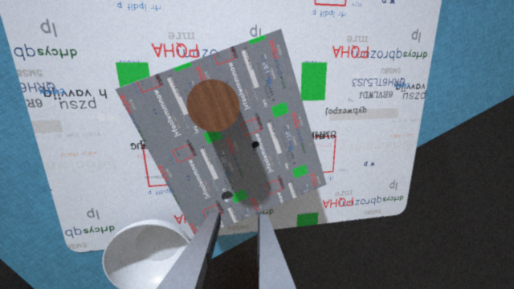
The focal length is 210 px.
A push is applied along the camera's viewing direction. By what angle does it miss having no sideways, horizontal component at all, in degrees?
around 17 degrees
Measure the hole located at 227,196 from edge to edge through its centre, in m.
around 0.013 m
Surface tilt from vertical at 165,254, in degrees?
around 89 degrees
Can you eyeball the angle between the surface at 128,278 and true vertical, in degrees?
around 28 degrees
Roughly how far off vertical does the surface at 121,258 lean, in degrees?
around 42 degrees
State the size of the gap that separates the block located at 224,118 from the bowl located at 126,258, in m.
around 0.028 m
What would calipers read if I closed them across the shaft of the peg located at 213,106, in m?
around 0.039 m
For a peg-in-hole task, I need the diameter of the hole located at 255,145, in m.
around 0.009 m
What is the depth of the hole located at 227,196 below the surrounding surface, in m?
around 0.008 m
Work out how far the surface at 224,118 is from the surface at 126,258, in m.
around 0.271 m
